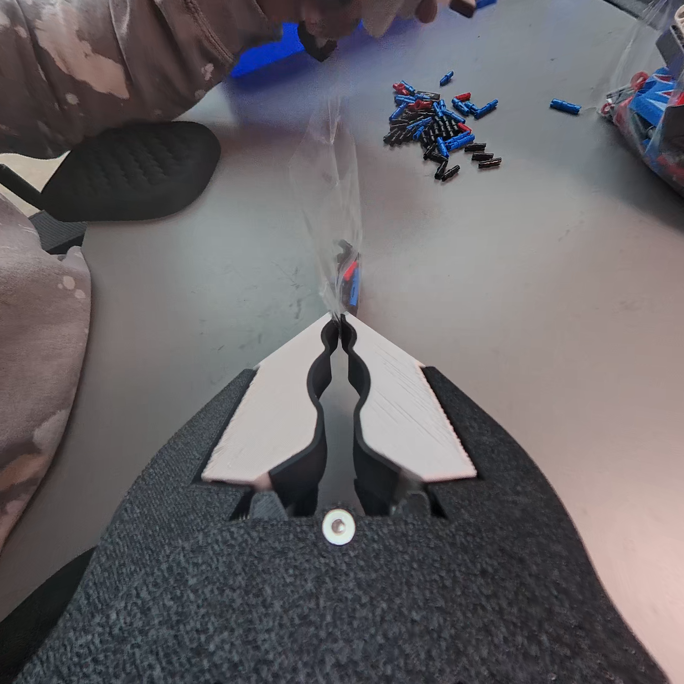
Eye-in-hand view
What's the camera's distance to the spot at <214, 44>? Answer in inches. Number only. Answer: 9.9
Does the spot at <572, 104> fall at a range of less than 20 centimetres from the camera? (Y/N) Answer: N
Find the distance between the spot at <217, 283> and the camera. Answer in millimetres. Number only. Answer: 225
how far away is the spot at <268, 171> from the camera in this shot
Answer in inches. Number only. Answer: 10.8
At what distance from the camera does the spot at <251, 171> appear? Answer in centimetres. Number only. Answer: 27.9
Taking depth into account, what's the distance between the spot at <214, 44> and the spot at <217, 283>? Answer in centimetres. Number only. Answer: 21.6
